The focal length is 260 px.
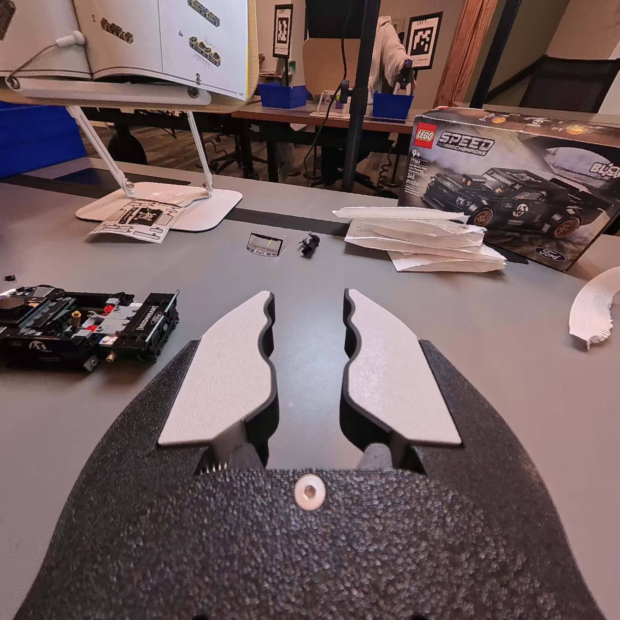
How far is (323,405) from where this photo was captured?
0.644 feet

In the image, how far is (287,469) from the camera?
0.17 metres

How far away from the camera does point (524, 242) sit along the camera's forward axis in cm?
35.9

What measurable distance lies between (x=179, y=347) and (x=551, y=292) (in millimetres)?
418

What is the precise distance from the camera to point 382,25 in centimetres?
142.8

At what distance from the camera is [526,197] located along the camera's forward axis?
33.1cm

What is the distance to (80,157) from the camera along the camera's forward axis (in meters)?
0.63

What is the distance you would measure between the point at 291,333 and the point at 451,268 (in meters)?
0.23

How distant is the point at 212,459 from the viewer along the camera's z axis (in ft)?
0.21

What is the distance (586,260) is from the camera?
14.72 inches

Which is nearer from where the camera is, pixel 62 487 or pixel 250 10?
pixel 62 487

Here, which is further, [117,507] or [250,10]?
[250,10]

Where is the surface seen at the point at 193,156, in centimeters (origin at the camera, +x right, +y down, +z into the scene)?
(-146.1, -192.2, 325.6)

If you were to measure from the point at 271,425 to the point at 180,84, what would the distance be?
0.40m

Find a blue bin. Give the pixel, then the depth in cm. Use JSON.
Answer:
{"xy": [392, 105], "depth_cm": 139.2}

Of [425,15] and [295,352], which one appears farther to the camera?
[425,15]

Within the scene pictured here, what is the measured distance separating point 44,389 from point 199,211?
31.8cm

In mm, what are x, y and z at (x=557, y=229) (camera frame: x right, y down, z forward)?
(310, -101, 325)

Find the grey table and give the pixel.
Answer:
[436,335]

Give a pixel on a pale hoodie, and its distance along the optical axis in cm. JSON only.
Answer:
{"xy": [386, 57], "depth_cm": 140.7}

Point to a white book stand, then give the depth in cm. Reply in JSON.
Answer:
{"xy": [188, 214], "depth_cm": 41.4}

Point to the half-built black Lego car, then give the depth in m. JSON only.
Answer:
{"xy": [87, 322], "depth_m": 0.222}
